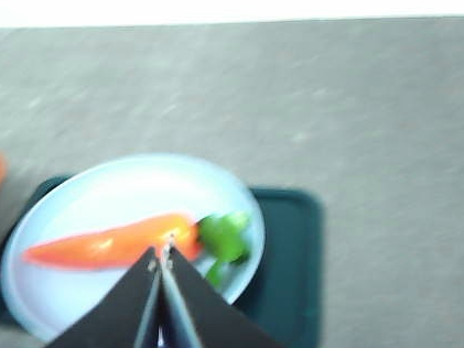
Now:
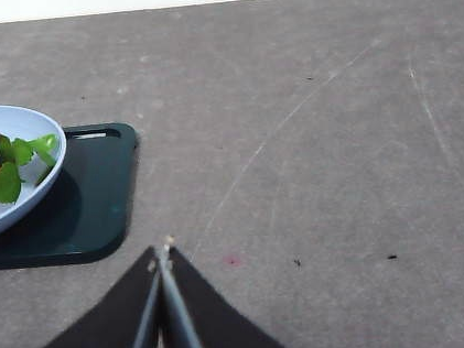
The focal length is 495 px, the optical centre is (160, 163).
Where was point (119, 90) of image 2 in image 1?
[297, 137]
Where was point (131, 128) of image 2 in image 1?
[317, 198]
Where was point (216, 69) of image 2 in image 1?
[405, 121]
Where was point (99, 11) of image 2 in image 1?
[267, 18]
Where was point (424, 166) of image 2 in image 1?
out of view
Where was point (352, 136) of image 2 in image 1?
out of view
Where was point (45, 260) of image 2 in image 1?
out of view
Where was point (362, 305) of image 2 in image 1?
out of view
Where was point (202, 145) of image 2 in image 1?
[395, 232]
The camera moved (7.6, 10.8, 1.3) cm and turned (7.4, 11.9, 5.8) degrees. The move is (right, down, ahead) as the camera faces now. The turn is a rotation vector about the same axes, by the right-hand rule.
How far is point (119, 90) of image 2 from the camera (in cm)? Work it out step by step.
Match in image 1: (297, 137)
Lens distortion: small
With the camera's turn undone = (297, 137) rotated by (-7.4, -11.9, -5.8) degrees = (191, 193)
Shift in y = 193 - 90 = 103 px
Pixels from centre = 193 - 163 = 30 px
Depth = (focal length * move down - pixels from centre * move ahead) / shift = (495 * 10.8 - 30 * 1.3) / 103 = (5346 - 39) / 103 = 5307 / 103 = 51.5 cm
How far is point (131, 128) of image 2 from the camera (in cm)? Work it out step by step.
Match in image 1: (317, 198)
Lens distortion: small
With the camera's turn undone = (317, 198) rotated by (-7.4, -11.9, -5.8) degrees = (217, 250)
Shift in y = 250 - 128 = 122 px
Pixels from centre = 250 - 163 = 87 px
Depth = (focal length * move down - pixels from centre * move ahead) / shift = (495 * 10.8 - 87 * 1.3) / 122 = (5346 - 113.1) / 122 = 5232.9 / 122 = 42.9 cm
